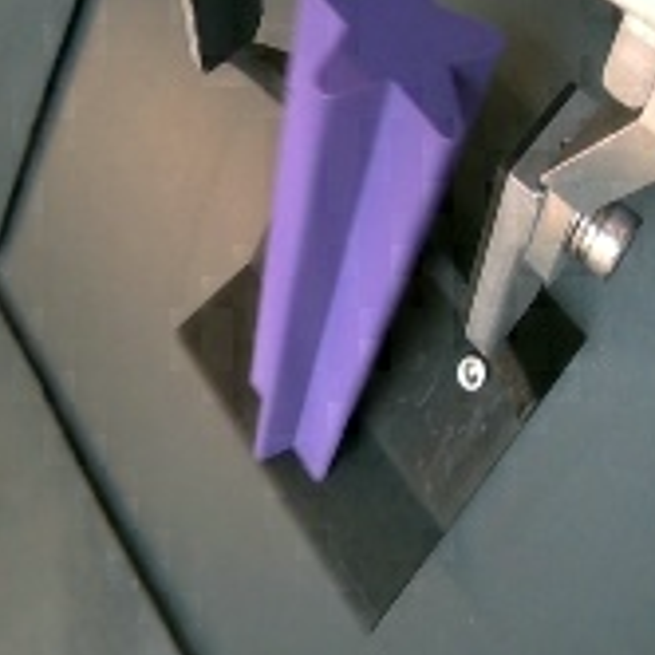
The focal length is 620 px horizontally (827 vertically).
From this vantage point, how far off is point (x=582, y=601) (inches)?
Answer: Roughly 8.8in.
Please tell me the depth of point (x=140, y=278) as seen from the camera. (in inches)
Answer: Roughly 12.7in.
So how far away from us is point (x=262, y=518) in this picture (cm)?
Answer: Roughly 29.6cm.
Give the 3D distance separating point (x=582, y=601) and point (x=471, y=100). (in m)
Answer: Roughly 0.158m.
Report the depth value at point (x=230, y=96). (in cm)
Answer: Roughly 27.9cm.
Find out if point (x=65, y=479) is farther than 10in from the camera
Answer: Yes.
